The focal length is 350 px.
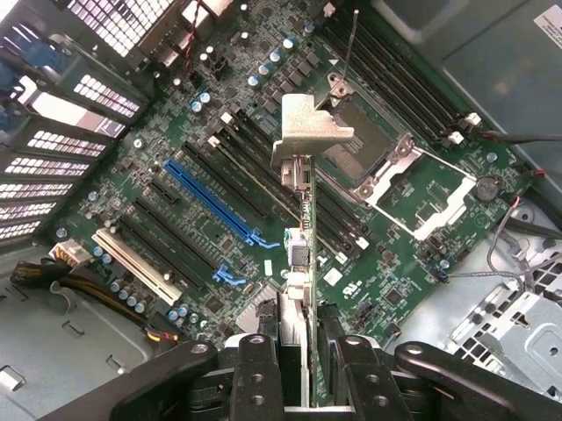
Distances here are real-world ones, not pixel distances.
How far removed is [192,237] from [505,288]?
293mm

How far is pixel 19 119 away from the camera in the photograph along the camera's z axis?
17.7cm

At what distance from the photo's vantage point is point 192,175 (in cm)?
28.7

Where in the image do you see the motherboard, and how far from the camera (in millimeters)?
[219, 227], 293 millimeters

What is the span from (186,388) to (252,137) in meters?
0.219

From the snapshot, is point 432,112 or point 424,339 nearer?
point 432,112

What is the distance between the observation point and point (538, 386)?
0.752 feet

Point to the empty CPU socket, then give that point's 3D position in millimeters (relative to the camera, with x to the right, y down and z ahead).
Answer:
(395, 167), at (95, -39, 283)

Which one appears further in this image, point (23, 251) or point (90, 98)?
point (23, 251)

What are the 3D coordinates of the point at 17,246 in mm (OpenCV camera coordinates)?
(-201, 25, 262)

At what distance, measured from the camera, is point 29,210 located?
9.74 inches

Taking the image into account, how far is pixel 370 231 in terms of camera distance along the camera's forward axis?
0.913 ft

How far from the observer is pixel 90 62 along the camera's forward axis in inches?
7.30

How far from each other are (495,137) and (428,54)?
0.086 m

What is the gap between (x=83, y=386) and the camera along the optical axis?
0.682ft

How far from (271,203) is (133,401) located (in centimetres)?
21.9

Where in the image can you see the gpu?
(303, 254)

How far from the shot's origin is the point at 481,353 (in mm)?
295

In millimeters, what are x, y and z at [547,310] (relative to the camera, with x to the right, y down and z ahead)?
(177, 63, 226)

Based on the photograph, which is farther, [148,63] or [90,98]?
[148,63]
